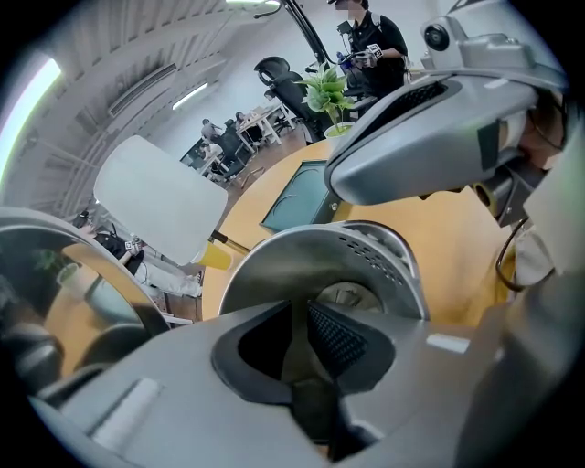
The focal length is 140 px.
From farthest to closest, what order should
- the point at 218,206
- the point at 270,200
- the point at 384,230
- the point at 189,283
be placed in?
the point at 189,283 > the point at 270,200 > the point at 218,206 > the point at 384,230

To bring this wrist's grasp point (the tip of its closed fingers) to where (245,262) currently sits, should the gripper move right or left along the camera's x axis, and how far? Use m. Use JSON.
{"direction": "left", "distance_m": 0.047}

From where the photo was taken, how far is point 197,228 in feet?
0.52

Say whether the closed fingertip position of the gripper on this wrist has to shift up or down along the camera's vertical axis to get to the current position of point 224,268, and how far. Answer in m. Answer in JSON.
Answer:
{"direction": "down", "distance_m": 0.064}

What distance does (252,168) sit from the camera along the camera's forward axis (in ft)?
9.96

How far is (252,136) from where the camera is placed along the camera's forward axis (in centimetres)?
333.8

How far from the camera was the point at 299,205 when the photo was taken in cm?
32.8

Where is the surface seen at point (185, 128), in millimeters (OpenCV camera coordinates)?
(-3260, -3100, 2838)

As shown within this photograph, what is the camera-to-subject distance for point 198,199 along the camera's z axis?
15.9cm

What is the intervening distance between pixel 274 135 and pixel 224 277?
3554mm

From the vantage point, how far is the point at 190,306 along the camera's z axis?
1.52 m

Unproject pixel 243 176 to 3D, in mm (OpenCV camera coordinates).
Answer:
(-1242, -1349, 3059)

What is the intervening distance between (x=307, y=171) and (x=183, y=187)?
1.052 feet

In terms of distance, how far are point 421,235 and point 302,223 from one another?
0.838 ft

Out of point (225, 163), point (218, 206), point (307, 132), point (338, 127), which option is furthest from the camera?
point (225, 163)

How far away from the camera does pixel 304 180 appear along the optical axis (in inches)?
14.42

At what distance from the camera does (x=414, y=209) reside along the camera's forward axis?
0.838 ft

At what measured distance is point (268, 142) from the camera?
3.61m

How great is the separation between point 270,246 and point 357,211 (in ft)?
0.95

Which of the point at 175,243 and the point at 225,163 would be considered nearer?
the point at 175,243

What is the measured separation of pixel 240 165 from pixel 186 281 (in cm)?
192.0

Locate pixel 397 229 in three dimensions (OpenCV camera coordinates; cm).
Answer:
(21.8, -0.7, 25.9)

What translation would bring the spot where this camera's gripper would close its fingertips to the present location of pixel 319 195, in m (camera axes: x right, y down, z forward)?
(0.047, -0.142, 0.202)

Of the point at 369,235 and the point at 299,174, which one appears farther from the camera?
the point at 299,174

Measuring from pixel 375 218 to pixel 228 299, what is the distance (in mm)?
322

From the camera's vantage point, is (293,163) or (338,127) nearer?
(338,127)

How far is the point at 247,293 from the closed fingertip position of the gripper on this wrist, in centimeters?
5.6
